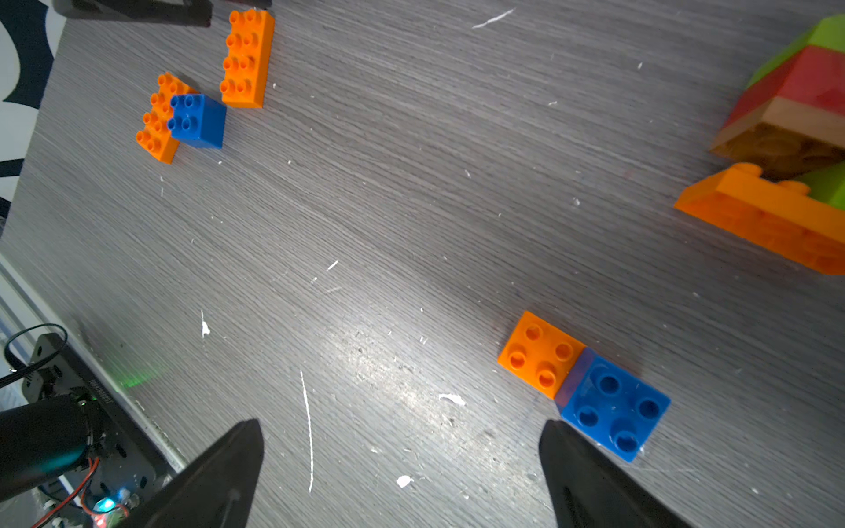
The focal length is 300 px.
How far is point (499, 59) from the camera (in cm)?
17.4
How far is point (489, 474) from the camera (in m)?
0.172
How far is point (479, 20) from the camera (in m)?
0.178
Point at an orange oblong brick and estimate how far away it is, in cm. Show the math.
Position in the image: (541, 353)
Edges: (523, 380), (556, 328)
Size in the image = √((556 - 523)² + (380 - 328)²) = 62 px
Real size ≈ 3.1 cm
Depth = focal length · real size / size in the image = 300 · 3.1 / 62 = 15.0 cm
